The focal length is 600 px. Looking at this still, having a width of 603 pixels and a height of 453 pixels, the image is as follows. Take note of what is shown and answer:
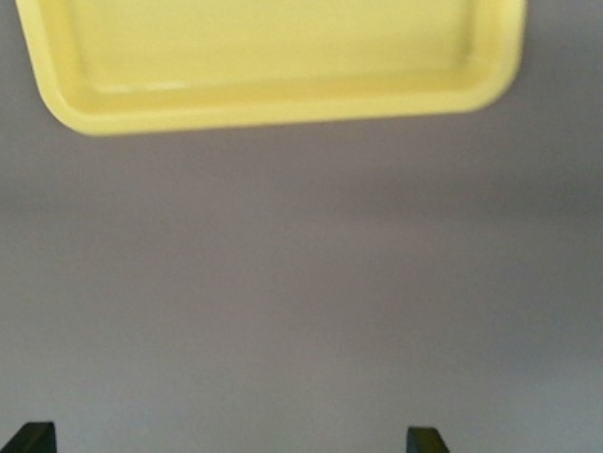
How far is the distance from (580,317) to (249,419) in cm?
33.3

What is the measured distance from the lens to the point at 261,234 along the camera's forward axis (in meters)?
0.505

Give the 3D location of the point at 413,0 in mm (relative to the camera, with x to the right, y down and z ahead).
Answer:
(79, -160, 422)

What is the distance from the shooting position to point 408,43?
43.5cm

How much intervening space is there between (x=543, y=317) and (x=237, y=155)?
0.314 m

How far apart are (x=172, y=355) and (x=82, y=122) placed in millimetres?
245

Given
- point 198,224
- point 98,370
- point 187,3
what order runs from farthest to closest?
point 98,370 > point 198,224 > point 187,3

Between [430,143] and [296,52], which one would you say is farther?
[430,143]

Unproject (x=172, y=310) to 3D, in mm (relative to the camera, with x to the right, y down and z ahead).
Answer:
(-119, 77, 541)

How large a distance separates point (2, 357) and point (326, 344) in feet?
1.033

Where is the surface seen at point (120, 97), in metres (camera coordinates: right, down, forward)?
(-0.136, -0.096, 0.437)

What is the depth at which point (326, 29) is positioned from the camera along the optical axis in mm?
430

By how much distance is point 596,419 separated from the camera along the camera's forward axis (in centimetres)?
60.9

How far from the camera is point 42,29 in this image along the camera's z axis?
0.403 m

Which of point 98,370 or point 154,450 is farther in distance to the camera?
point 154,450

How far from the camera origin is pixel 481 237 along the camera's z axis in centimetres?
50.9

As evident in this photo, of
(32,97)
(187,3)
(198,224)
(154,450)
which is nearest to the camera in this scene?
(187,3)

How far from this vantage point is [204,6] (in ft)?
1.379

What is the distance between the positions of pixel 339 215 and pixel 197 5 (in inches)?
7.83

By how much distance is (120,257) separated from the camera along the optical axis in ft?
1.689

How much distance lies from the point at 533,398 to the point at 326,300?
238 mm

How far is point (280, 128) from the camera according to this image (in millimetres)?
462

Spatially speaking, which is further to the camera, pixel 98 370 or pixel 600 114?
pixel 98 370
